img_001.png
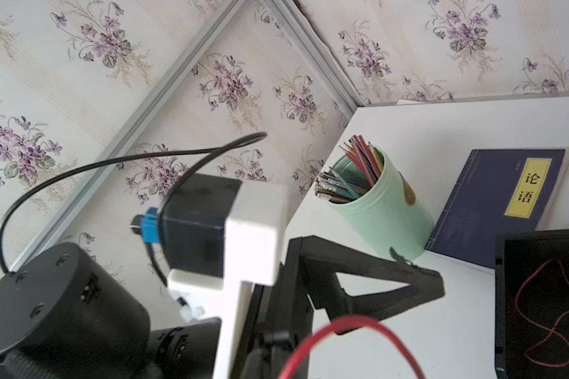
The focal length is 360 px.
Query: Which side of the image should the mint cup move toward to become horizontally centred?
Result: left
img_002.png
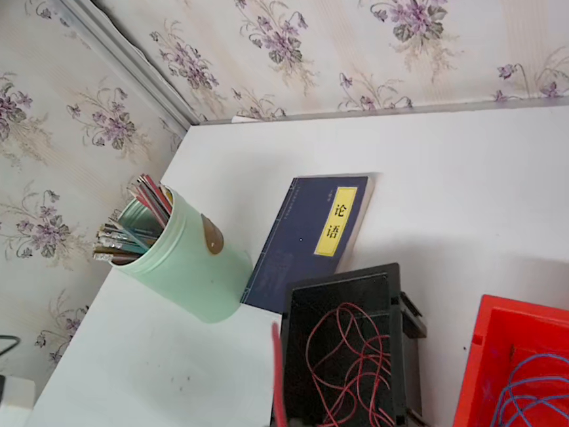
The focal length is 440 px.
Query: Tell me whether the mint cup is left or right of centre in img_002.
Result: left
